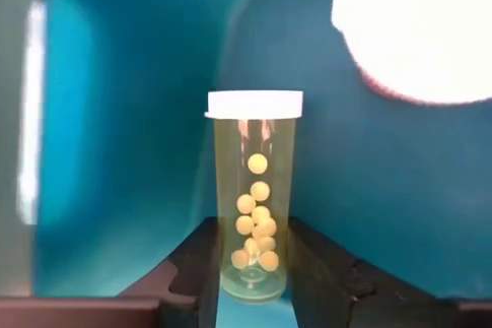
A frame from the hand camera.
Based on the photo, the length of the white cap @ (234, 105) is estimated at 0.02 meters.
